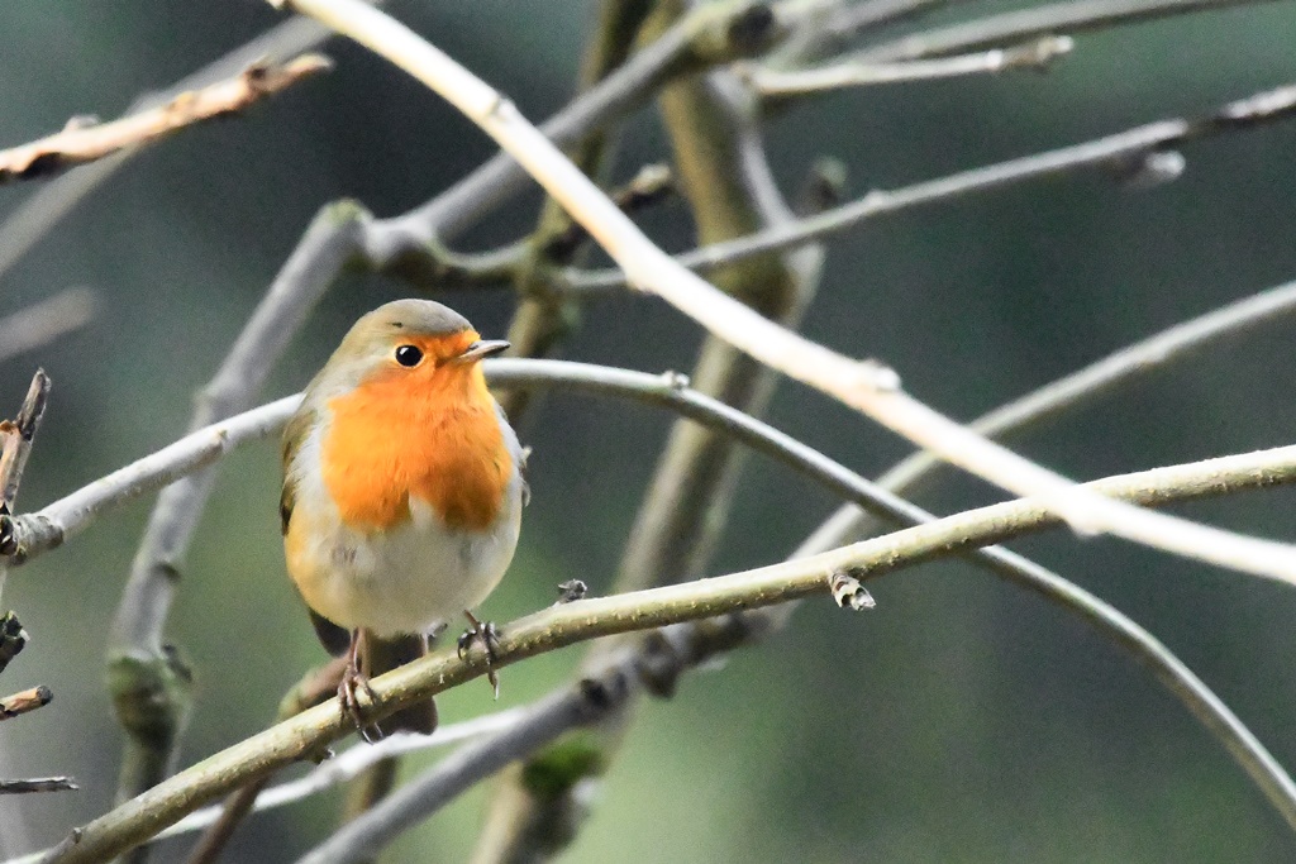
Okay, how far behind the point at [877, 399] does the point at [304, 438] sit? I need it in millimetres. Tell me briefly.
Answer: Estimated 227 millimetres.
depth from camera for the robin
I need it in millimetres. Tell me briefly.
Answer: Around 557 millimetres.
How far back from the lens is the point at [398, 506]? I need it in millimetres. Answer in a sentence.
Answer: Its depth is about 557 millimetres.
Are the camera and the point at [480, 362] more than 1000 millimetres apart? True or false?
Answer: false
